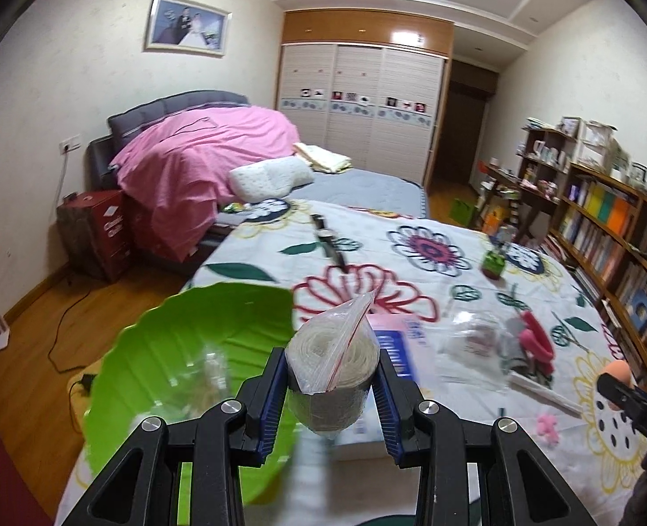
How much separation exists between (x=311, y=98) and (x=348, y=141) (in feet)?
2.765

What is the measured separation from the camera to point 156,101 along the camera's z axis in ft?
5.260

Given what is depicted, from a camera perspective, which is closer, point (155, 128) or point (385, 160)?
point (155, 128)

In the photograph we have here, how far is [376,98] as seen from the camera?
3152 mm

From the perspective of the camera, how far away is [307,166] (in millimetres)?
1902

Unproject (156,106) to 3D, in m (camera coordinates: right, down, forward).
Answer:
(-1.302, -1.259, 1.586)

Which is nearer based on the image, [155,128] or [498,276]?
[498,276]

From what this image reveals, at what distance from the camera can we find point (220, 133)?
1.494 metres

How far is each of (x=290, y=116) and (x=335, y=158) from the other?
176.1 cm

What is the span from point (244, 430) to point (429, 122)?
12.603 feet

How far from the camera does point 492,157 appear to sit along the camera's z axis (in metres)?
3.547

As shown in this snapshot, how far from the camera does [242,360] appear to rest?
0.239 m

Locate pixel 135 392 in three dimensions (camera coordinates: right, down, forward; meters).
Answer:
(-0.166, 0.109, 0.176)

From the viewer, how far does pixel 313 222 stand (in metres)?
0.504

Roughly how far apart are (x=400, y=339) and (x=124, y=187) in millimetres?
1785

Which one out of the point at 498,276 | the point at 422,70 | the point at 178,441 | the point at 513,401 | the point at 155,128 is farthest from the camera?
the point at 422,70

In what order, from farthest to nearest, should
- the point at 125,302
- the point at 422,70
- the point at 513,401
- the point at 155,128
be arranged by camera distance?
the point at 422,70 > the point at 155,128 > the point at 125,302 > the point at 513,401

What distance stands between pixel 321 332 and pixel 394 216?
511 mm

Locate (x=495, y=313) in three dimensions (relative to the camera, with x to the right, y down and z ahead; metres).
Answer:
(0.247, 0.069, 0.331)

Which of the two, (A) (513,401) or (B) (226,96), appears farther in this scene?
(B) (226,96)

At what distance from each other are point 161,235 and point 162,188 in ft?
0.873

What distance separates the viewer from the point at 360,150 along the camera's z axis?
11.683 feet

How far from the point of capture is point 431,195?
3486 mm
